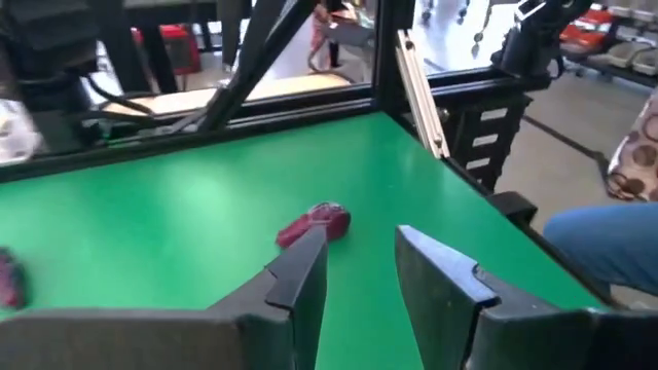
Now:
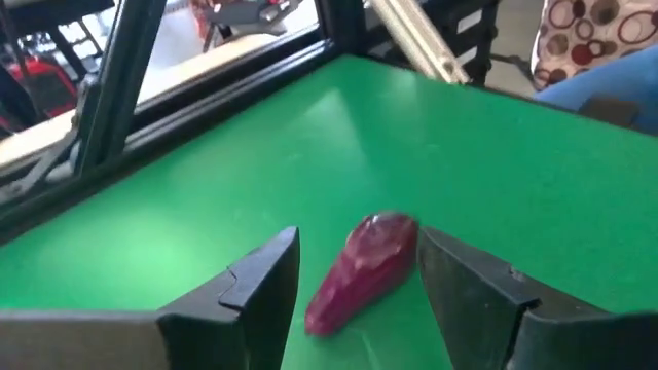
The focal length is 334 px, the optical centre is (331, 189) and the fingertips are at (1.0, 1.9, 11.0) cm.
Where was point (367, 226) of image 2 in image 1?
[323, 206]
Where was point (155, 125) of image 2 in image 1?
[250, 118]
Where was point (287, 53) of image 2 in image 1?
[348, 98]
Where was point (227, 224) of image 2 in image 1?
[264, 195]
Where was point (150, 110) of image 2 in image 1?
[252, 107]
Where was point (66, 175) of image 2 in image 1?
[192, 131]
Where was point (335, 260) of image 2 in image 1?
[299, 217]
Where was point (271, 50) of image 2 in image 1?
[340, 92]
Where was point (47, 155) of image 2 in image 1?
[188, 118]
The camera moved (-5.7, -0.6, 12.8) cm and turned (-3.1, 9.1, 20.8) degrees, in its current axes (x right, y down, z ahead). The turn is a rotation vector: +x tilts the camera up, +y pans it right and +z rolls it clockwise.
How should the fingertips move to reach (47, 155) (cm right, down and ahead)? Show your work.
Match in image 1: (188, 118)
Lens distortion: small
Without the rotation = (188, 118) rotated by (3.1, -9.1, -20.8) degrees = (98, 163)
Parallax in x = 98 - 47 = 51 px
Pixels from centre = 98 - 331 = -233 px
Depth = (focal length × move right - pixels from centre × move ahead) / parallax = (334 × (-5.7) - (-233) × 12.8) / 51 = (-1903.8 - (-2982.4)) / 51 = 1078.6 / 51 = 21.1 cm
Right of the camera ≈ -18.2 cm
Down from the camera ≈ -2.2 cm
From the fingertips = (right, down, depth) - fingertips = (-18.2, -2.2, 21.1) - (1.0, 1.9, 11.0) = (-19.2, -4.1, 10.1) cm
Between the fingers? no
